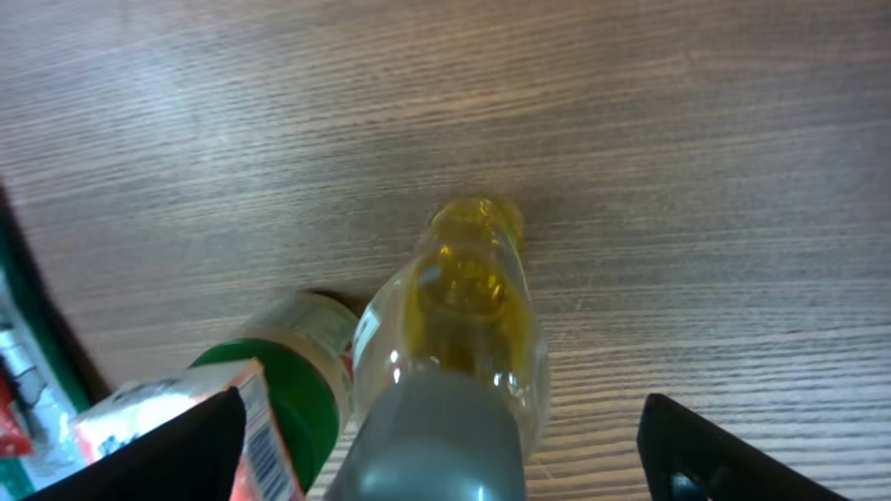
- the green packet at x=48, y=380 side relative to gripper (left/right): Left.
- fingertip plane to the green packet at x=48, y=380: 12.5 cm.
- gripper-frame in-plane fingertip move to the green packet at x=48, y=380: 22.2 cm to the left, then 10.0 cm down.
